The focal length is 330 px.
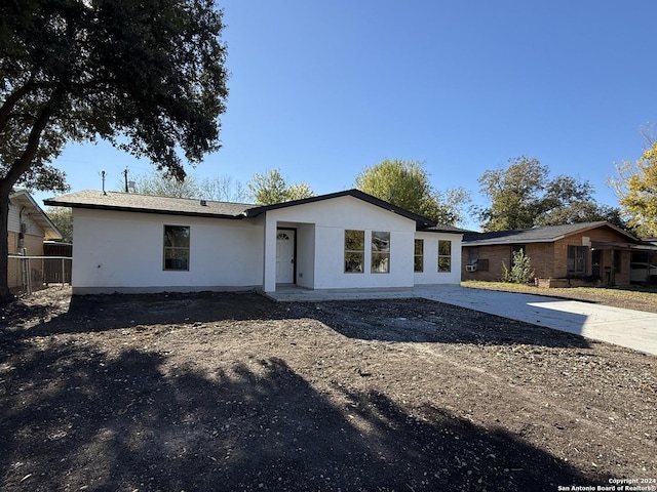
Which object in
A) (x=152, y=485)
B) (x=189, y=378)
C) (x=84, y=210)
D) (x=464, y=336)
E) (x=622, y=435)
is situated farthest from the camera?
(x=84, y=210)

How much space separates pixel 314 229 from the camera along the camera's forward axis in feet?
38.8

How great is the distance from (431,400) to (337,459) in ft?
5.04

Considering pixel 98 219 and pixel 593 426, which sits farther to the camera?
pixel 98 219

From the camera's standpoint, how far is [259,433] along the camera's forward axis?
9.67ft

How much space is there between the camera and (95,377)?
4.15 meters

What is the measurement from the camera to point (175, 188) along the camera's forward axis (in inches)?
1177

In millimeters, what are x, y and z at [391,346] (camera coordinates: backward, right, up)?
(-5789, 1095, -1753)

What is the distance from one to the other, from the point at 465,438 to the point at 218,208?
1203 centimetres

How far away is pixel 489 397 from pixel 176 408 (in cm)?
339

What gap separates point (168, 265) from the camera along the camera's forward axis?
38.6ft

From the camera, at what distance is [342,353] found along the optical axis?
17.6ft

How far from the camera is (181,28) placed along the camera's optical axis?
771 centimetres

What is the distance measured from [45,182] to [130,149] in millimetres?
4667

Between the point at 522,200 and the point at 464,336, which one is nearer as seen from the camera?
the point at 464,336

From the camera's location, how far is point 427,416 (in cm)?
330

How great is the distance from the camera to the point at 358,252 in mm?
12578

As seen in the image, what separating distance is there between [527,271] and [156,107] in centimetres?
2007

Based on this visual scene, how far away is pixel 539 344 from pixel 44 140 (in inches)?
618

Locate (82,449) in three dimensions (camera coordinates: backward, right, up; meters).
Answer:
(-2.62, -1.93, -1.60)

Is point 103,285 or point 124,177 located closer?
point 103,285

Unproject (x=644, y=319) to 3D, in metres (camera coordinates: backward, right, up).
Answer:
(-8.89, 8.41, -1.95)

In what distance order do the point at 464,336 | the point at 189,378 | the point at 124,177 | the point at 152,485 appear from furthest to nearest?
the point at 124,177
the point at 464,336
the point at 189,378
the point at 152,485
